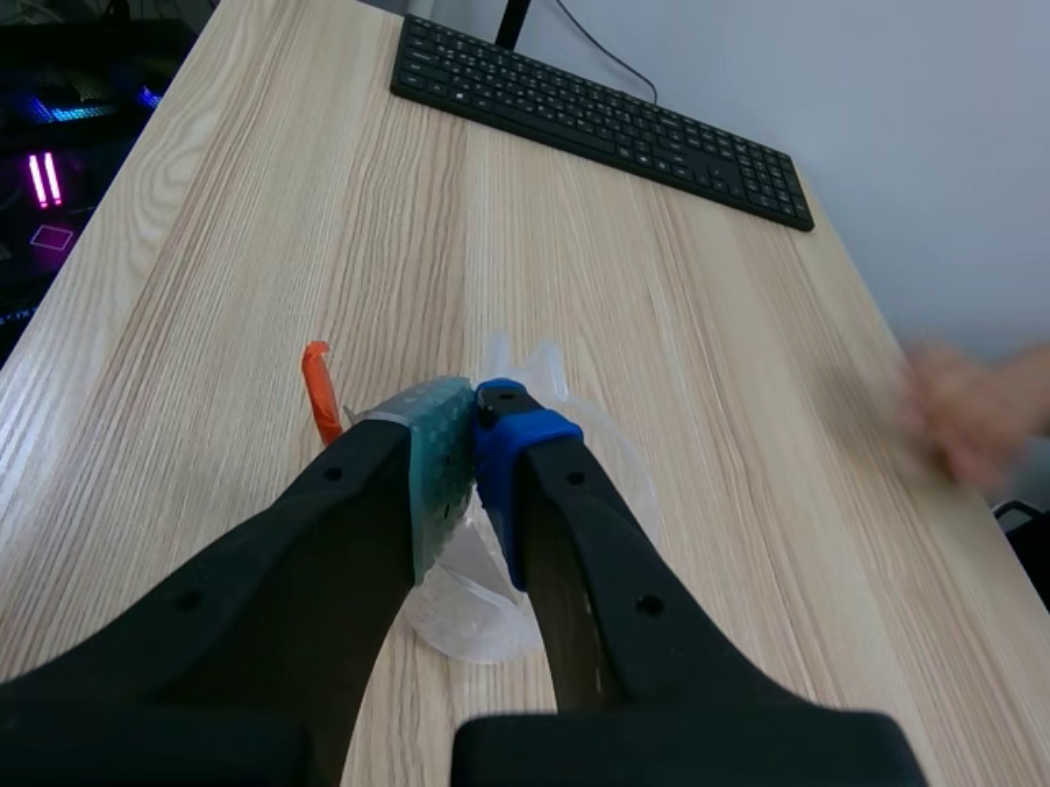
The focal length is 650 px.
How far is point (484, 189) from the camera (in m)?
0.47
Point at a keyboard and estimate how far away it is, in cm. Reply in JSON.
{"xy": [468, 77], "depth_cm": 53.8}
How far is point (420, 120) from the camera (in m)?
0.50
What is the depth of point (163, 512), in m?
0.26
